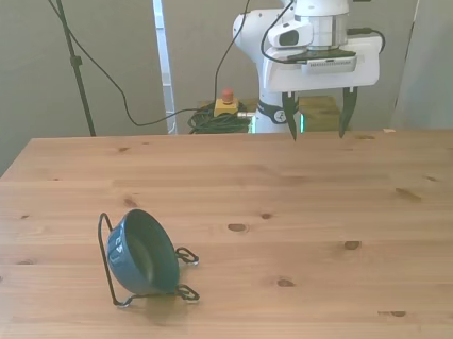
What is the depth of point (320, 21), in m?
0.646
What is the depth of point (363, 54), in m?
0.696
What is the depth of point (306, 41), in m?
0.664
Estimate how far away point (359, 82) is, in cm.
71.4
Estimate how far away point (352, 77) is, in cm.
71.0
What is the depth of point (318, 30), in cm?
65.2
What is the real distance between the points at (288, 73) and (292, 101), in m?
0.053
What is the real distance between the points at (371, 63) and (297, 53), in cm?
12.9
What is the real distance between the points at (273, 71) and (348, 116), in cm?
16.2
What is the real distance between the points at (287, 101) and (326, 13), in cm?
16.0
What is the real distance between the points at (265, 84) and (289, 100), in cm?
5.6
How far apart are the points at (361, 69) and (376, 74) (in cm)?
3.0
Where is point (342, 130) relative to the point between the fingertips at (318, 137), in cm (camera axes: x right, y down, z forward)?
4.0, -1.2, -1.8
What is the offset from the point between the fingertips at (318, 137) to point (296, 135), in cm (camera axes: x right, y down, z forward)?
-4.4, -0.3, -1.3
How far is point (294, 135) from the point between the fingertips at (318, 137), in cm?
5.0
